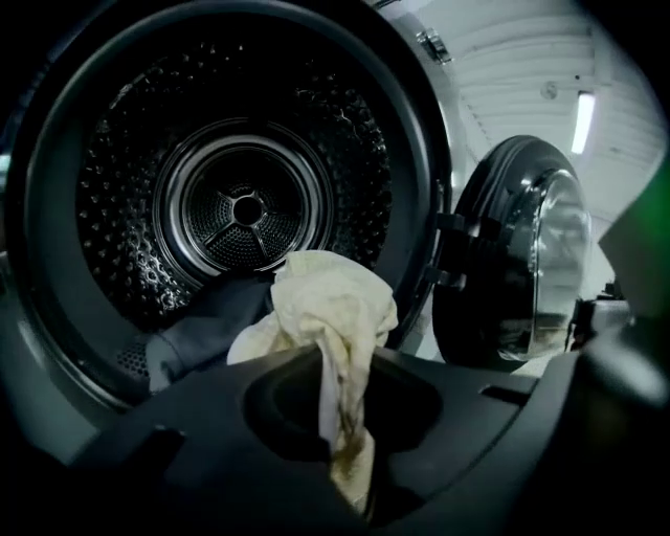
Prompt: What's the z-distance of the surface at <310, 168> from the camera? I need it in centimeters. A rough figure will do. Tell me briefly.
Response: 49 cm, roughly.

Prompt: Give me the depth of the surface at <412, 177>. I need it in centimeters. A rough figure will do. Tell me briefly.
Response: The surface at <412, 177> sits about 15 cm away.

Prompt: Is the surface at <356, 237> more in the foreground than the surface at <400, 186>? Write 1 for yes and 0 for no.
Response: 0

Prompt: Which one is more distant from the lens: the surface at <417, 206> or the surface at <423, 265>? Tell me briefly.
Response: That would be the surface at <423, 265>.

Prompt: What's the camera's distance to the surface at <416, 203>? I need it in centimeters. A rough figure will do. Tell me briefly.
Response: That's 16 cm.

